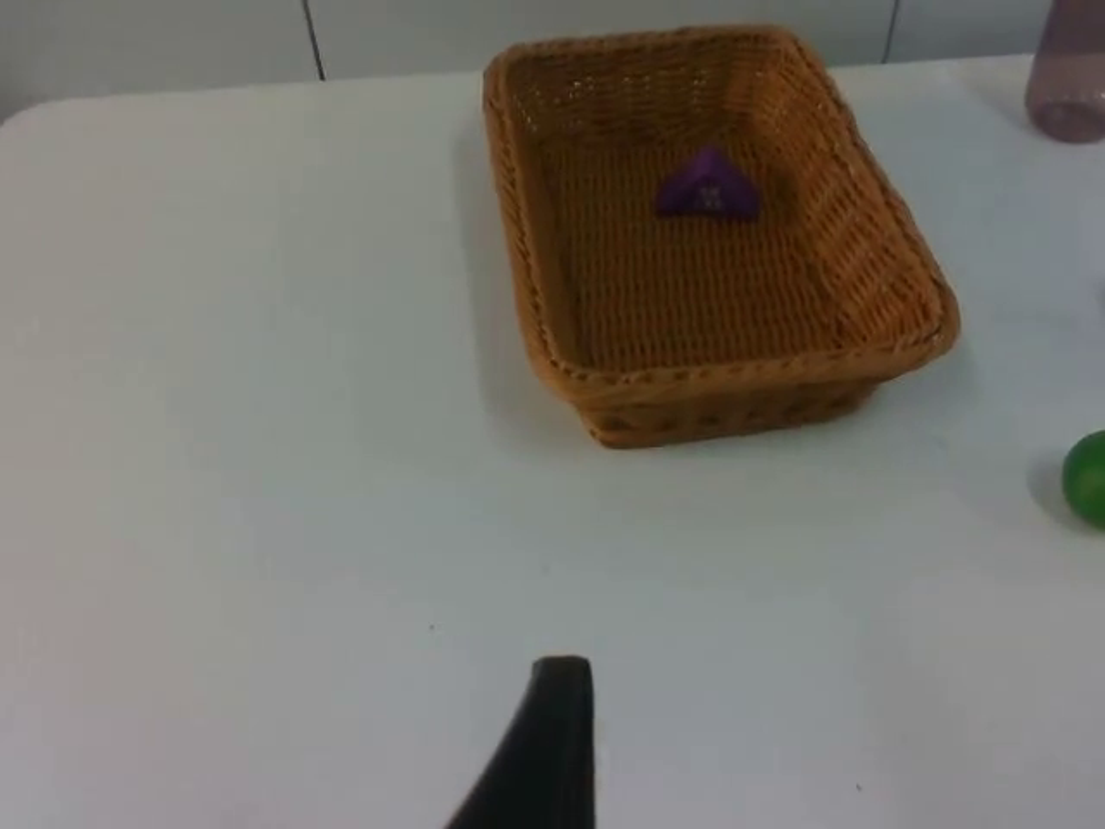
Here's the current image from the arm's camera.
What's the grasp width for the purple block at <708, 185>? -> ~5 cm
